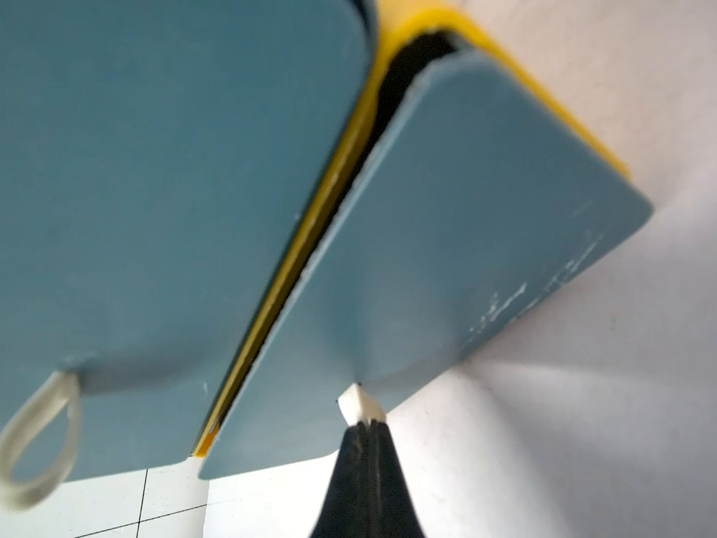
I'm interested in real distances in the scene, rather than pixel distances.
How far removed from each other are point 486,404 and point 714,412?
0.178 ft

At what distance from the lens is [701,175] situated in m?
0.07

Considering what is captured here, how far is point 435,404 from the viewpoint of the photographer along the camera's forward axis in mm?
121

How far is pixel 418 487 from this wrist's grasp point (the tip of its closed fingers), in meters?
0.05

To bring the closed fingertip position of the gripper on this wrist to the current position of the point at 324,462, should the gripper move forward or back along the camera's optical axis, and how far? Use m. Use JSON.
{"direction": "forward", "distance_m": 0.094}

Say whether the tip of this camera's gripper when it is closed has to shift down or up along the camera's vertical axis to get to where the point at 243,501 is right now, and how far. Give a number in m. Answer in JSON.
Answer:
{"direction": "down", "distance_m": 0.185}

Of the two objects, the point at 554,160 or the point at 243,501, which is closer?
the point at 554,160

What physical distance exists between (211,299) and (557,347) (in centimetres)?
9.2

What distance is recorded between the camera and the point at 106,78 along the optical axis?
32 mm

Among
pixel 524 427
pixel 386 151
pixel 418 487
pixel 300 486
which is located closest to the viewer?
pixel 386 151

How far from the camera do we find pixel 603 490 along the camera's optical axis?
0.238ft

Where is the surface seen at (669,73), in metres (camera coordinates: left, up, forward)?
(-0.077, 0.045, 0.072)

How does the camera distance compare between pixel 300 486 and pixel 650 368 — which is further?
pixel 300 486

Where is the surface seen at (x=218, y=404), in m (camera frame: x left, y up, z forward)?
(0.046, -0.041, 0.100)

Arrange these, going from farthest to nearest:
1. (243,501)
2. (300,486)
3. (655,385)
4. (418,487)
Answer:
(243,501)
(300,486)
(418,487)
(655,385)

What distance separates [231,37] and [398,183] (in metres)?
0.02

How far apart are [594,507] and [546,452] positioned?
14 mm

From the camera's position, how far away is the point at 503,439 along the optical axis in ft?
0.32

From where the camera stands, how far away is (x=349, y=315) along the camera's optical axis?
0.212 ft

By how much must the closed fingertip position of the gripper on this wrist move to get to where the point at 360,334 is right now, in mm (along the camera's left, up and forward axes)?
(3, 36, -23)

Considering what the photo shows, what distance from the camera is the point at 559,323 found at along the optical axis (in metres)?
0.09

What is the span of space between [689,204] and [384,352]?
78mm

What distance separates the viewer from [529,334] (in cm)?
9.4

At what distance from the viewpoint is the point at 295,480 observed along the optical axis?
0.732 ft

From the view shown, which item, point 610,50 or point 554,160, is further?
point 610,50

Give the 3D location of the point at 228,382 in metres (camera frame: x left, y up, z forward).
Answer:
(0.038, -0.031, 0.090)

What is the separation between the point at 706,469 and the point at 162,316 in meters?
0.11
